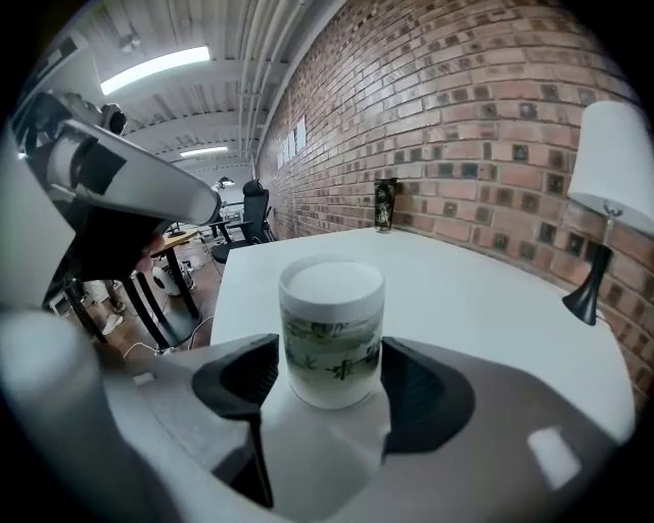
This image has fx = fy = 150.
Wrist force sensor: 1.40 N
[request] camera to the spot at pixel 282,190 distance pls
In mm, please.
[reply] Somewhere near 2064 mm.
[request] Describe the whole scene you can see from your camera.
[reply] A white table with a rounded edge stands beside a brick wall, with a pale decorated container between the gripper's dark fingers. A dark patterned container sits at the far side of the table, and a lamp with a white shade stands on the right. On the left are part of a white robot arm, a black chair and other furniture, under a white ceiling with bright lights.
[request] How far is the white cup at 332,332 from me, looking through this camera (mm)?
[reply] Roughly 78 mm.
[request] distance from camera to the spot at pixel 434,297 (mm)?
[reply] That's 198 mm.
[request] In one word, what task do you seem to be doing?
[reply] Grasping
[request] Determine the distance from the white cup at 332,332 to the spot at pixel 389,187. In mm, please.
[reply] Looks like 559 mm.
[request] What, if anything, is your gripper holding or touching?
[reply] A white cylindrical container with a green painted design and dark characters is between your gripper's fingers.
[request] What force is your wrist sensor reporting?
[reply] Your wrist force sensor is reporting 1.40 N.
